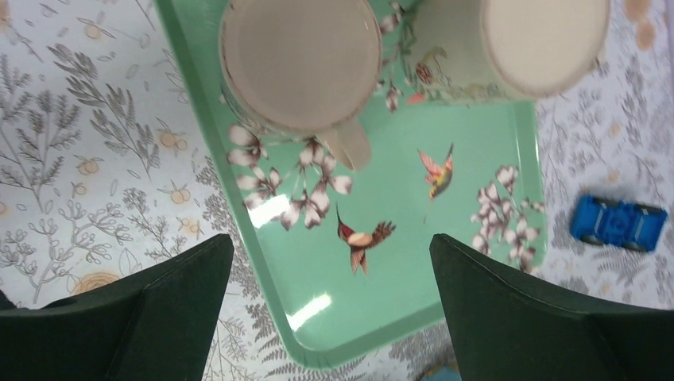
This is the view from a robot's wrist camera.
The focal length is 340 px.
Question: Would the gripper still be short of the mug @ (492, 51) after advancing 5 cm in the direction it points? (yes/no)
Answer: yes

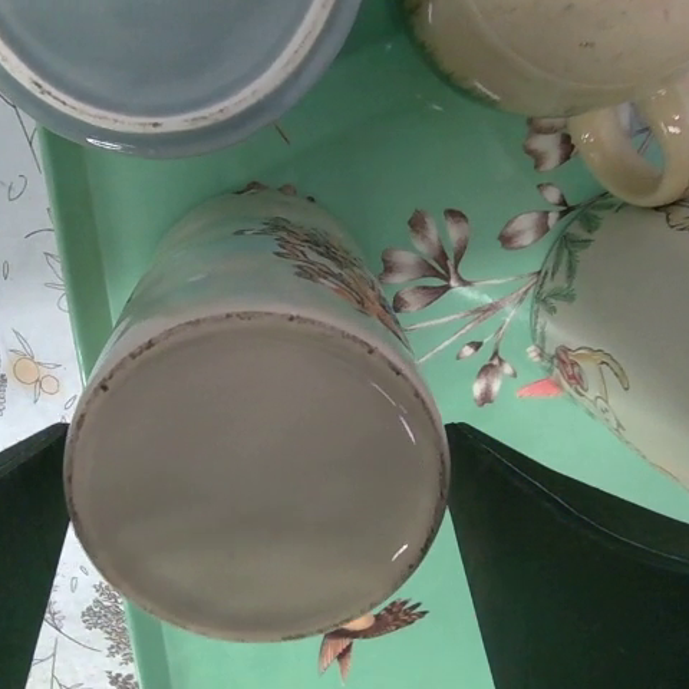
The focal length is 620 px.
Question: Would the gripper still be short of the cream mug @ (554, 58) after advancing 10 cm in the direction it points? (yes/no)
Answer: no

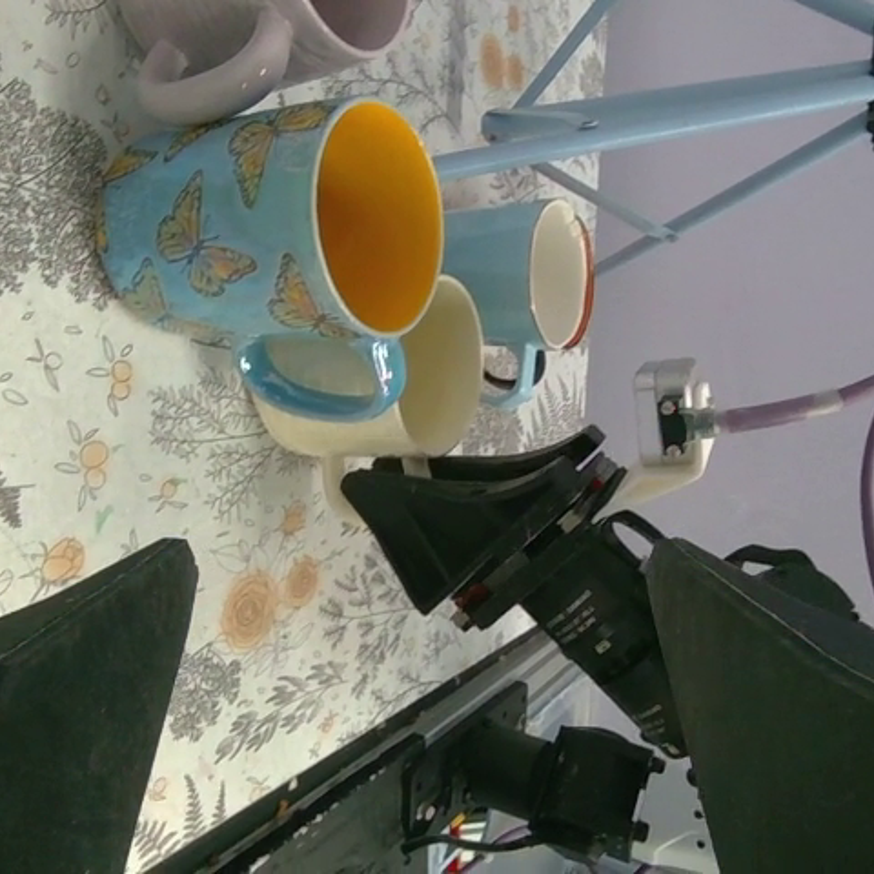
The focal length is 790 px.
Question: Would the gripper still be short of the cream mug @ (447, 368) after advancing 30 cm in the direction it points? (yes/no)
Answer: no

